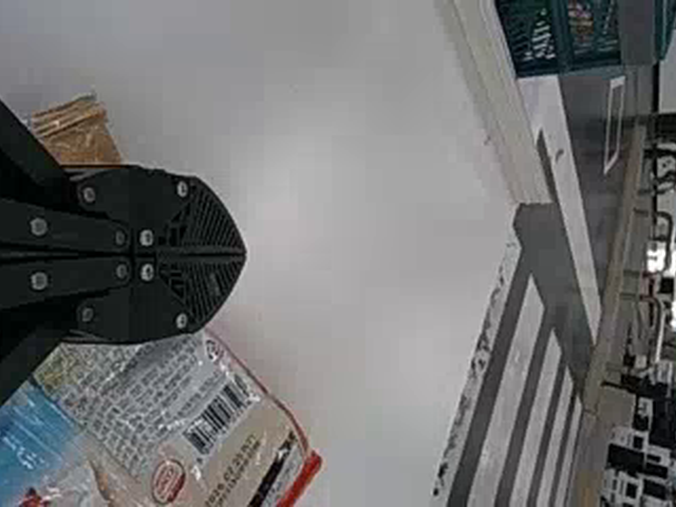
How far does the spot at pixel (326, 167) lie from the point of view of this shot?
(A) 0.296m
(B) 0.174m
(A) 0.296m
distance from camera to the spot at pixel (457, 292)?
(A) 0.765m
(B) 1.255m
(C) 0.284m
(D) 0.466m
(D) 0.466m
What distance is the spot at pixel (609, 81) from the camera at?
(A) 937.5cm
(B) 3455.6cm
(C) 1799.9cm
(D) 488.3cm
(D) 488.3cm
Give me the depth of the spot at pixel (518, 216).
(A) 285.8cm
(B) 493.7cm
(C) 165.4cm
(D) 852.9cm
(A) 285.8cm
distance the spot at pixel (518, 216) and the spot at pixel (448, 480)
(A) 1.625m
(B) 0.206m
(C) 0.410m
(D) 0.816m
(A) 1.625m
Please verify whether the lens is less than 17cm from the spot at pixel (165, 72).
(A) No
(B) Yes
(A) No
